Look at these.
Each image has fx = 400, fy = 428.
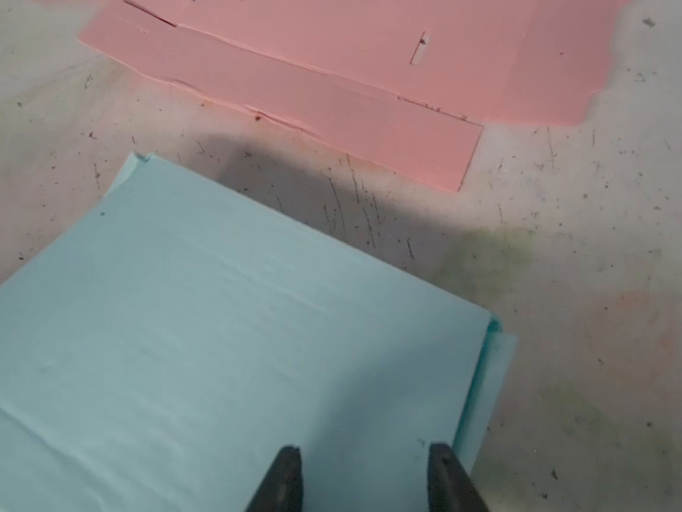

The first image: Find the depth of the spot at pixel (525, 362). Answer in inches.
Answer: roughly 6.3 inches
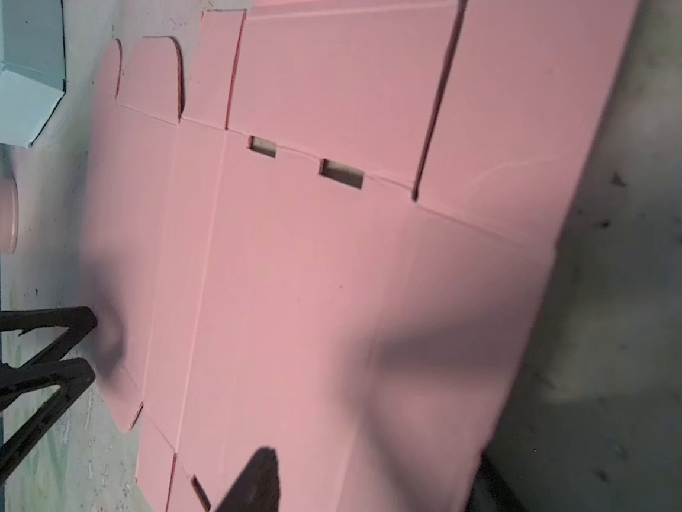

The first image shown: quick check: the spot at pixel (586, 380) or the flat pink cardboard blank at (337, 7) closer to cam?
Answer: the spot at pixel (586, 380)
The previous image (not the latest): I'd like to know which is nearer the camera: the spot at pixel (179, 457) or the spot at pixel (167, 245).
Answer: the spot at pixel (179, 457)
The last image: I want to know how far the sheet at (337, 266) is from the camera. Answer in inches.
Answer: roughly 4.6 inches
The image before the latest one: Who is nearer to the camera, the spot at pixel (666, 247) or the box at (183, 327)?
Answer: the box at (183, 327)
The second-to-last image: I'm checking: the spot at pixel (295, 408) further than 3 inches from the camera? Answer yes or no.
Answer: yes
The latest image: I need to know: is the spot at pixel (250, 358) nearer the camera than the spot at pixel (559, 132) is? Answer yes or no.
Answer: no
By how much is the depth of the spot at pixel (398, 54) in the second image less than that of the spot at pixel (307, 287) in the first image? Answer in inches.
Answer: 1.3 inches
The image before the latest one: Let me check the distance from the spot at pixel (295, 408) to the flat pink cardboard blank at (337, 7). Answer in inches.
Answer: roughly 8.0 inches
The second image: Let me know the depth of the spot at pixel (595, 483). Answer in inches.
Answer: roughly 3.1 inches
